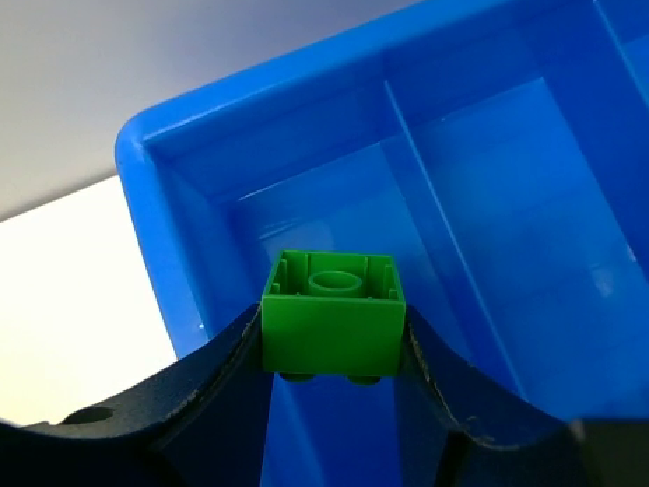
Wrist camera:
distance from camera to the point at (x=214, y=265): 0.195 metres.
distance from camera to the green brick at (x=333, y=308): 0.121 metres.
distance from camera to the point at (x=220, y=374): 0.095 metres.
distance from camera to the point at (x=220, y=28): 0.202 metres.
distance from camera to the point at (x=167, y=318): 0.163 metres.
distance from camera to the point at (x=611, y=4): 0.199 metres.
